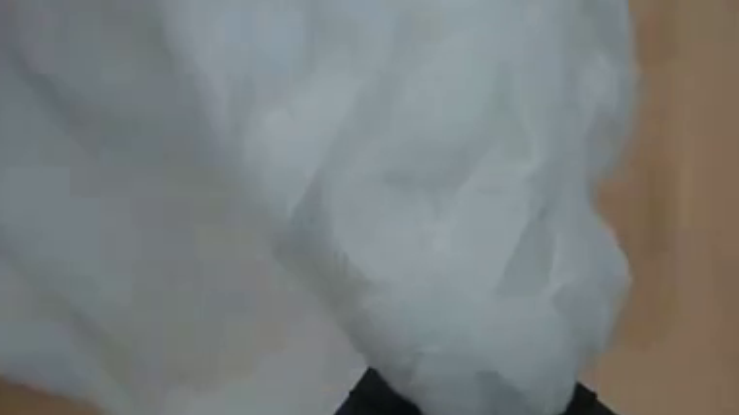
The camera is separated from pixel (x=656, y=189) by 31.8 centimeters.
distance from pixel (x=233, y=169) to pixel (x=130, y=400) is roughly 10.5 centimeters
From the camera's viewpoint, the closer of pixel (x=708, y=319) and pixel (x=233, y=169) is pixel (x=233, y=169).
